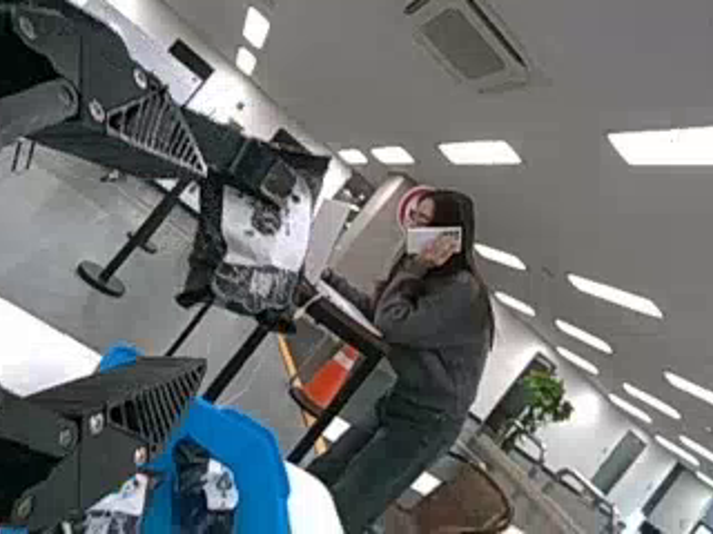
**Question:** Can you tell me which is farther away, the spot at pixel x=373, y=352 or the spot at pixel x=524, y=134? Reply in plain English.
**Answer:** The spot at pixel x=524, y=134 sits farther back.

**Question:** Seen from the camera, which is farther off, the spot at pixel x=440, y=61 or the spot at pixel x=649, y=475? Reply in plain English.
**Answer:** The spot at pixel x=649, y=475.

**Question:** camera to the spot at pixel x=689, y=285 distance pls
Reply in plain English.
**Answer:** It's 12.7 ft away.

**Question:** Could you estimate how far the spot at pixel x=310, y=432 is from the camera? Reply in plain English.
**Answer:** 4.5 ft from the camera.

**Question:** Along the viewing direction, how far away is the spot at pixel x=698, y=377? Reply in plain English.
**Answer:** The camera is 18.4 ft from the spot at pixel x=698, y=377.

